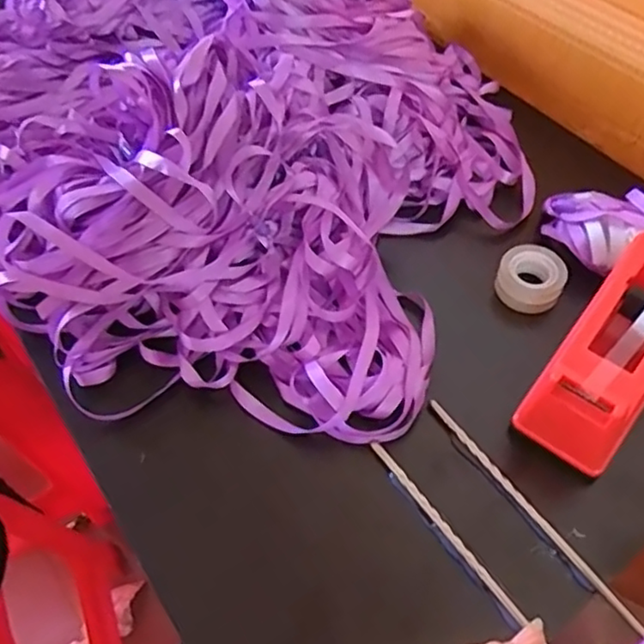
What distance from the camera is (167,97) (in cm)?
44.9

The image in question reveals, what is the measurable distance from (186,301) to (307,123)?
0.157 m

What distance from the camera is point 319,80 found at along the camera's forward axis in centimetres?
52.3

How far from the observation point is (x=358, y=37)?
53.3 centimetres

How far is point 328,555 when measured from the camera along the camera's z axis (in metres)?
0.384

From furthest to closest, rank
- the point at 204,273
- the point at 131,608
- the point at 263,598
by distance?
the point at 131,608, the point at 204,273, the point at 263,598

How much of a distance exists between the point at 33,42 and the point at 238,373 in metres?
0.366

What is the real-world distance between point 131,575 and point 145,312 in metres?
0.816

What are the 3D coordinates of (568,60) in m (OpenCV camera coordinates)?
(0.232, -0.247, 0.595)

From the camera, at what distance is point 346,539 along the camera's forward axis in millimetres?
387

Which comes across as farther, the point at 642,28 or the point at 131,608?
the point at 131,608

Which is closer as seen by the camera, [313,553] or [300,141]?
[313,553]

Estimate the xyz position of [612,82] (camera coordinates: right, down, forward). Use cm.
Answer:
(26.2, -21.5, 56.7)

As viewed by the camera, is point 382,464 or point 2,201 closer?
point 382,464

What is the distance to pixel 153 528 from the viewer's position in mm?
395

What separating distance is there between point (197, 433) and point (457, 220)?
0.279 m

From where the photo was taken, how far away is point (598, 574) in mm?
364

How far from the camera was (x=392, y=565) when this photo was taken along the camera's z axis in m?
0.375

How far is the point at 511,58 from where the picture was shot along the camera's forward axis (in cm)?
63.7

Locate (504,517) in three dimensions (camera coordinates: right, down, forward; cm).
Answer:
(10.9, 11.7, 38.0)

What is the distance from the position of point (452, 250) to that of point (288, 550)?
0.290 meters

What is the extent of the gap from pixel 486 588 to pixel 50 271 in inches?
13.26

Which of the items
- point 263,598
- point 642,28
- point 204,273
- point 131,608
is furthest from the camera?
point 131,608
